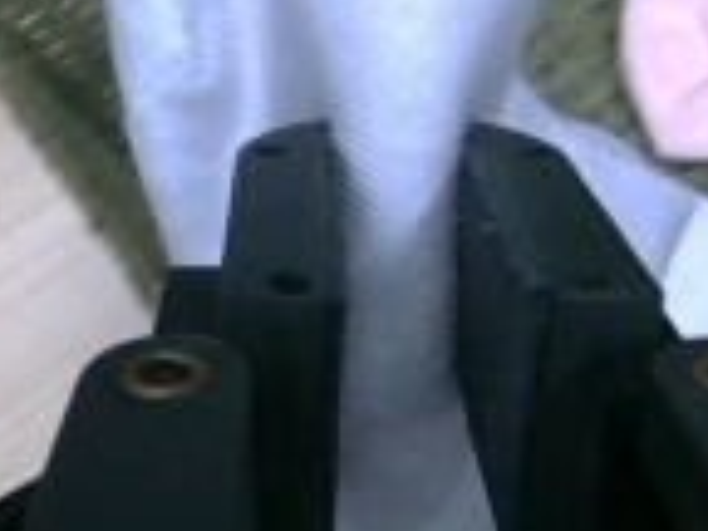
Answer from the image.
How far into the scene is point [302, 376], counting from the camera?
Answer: 85 mm.
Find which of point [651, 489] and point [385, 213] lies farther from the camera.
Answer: Point [385, 213].
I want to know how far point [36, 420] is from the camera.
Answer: 354 mm.
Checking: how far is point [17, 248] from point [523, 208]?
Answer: 298 mm.
